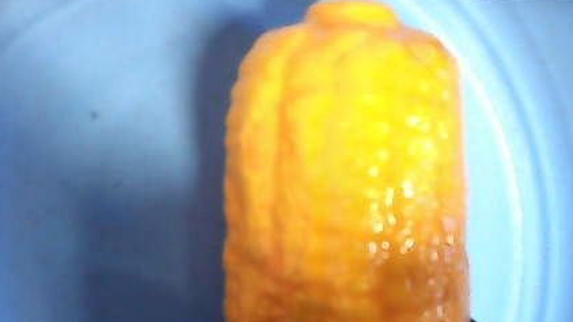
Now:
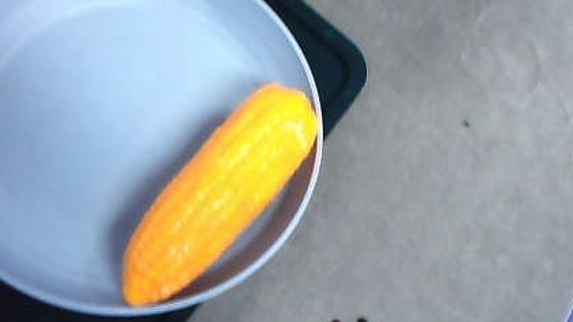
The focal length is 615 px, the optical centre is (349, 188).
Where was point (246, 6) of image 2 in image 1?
out of view
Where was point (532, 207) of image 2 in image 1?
out of view
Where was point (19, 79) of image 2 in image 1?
out of view
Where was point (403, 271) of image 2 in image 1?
hidden
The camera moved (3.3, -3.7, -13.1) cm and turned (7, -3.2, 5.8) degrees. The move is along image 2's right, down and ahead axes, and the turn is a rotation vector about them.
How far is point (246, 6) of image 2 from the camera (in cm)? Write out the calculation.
Match in image 1: out of view, so can't triangulate
Depth ≈ 37.1 cm
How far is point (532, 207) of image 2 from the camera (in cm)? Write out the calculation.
Match in image 1: out of view, so can't triangulate
Depth ≈ 42.8 cm
